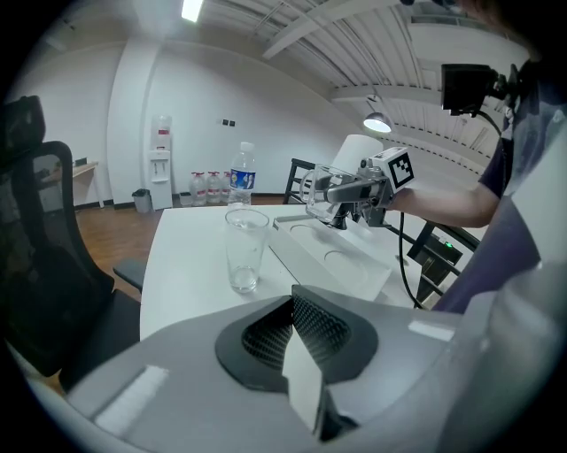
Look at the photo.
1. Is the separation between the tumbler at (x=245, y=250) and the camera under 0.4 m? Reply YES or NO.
YES
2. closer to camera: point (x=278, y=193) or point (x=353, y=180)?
Point (x=353, y=180)
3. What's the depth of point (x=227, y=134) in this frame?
1.851 m
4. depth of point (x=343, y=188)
0.204 m
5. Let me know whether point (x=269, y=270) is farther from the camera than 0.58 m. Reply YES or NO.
NO
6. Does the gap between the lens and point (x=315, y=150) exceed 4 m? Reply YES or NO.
NO
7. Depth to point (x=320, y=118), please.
2.413 m
